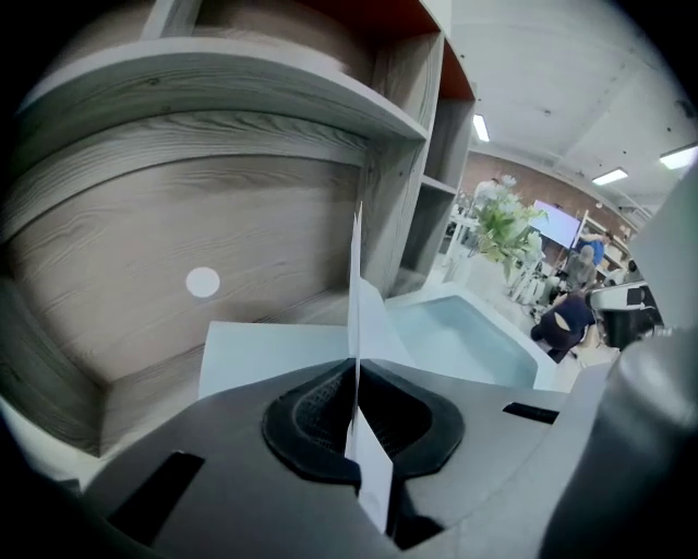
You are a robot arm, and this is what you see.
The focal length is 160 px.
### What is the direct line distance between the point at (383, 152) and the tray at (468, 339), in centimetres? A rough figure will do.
Just about 40 centimetres.

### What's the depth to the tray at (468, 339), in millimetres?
Estimated at 294 millimetres.

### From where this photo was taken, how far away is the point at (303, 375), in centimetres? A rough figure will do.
Roughly 8 centimetres from the viewpoint.

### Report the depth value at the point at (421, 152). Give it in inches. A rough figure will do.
Roughly 8 inches.

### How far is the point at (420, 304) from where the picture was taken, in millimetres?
331 millimetres, roughly.

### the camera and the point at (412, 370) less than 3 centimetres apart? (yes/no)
No

